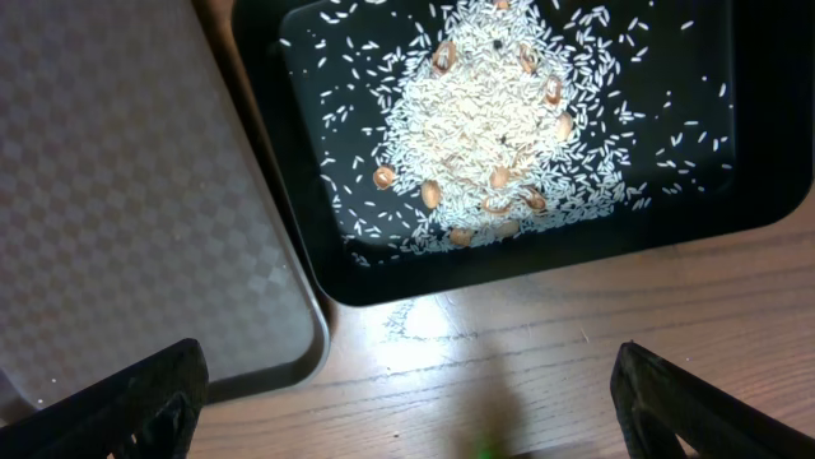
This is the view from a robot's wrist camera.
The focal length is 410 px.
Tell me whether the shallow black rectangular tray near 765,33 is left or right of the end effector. Right.
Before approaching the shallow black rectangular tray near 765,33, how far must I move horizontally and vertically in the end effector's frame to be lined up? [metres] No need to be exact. 0.19 metres to the right, 0.07 metres up.
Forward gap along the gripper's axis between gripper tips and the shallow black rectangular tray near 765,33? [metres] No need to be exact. 0.16 metres.
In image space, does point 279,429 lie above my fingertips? No.
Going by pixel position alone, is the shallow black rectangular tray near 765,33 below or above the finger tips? Above.
